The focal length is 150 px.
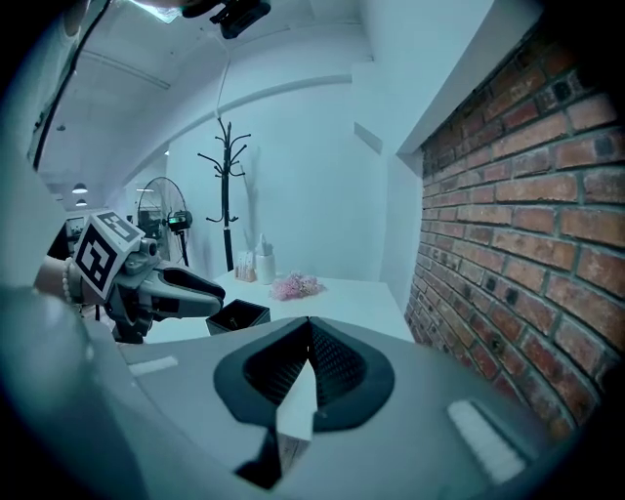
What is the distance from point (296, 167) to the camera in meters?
0.908

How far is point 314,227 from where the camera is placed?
0.949 meters

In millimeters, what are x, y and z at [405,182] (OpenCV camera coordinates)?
(492, -327, 639)

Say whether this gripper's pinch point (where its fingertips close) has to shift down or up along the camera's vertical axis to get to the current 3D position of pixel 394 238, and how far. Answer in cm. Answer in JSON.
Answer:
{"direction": "up", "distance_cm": 9.2}

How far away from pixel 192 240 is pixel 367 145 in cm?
176.9

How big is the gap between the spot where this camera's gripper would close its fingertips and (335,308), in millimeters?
382

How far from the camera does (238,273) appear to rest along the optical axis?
2.082 ft

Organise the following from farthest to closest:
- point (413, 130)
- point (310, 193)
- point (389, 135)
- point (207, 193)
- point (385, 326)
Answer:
point (207, 193) > point (310, 193) > point (389, 135) > point (413, 130) > point (385, 326)

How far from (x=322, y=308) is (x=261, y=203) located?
865 millimetres

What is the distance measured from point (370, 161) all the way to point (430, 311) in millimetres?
848

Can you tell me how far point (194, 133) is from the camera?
1084mm

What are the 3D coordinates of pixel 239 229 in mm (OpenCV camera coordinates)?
(-561, -132, 1126)

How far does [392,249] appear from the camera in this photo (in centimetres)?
72.1

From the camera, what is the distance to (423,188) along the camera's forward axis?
1.984 feet

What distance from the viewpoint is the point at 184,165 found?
3.908 ft

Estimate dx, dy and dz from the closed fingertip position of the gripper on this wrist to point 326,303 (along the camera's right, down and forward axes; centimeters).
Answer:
(6.6, 13.9, 36.9)

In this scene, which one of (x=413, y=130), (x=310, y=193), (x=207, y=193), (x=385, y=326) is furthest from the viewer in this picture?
(x=207, y=193)

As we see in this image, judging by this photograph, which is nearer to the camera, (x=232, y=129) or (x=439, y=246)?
(x=439, y=246)

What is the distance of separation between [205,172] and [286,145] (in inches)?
33.07

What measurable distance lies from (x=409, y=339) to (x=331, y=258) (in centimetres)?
69.2

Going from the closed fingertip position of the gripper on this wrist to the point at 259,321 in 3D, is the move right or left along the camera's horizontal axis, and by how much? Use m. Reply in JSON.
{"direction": "left", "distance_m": 0.078}

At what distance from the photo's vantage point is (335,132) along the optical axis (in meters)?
0.797

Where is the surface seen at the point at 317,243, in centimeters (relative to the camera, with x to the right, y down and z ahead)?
(5.7, -1.7, 96.3)

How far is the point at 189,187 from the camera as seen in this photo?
47.67 inches

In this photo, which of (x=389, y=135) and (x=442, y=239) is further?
(x=389, y=135)

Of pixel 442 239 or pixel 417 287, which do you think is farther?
pixel 417 287

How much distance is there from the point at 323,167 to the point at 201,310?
94.5 cm
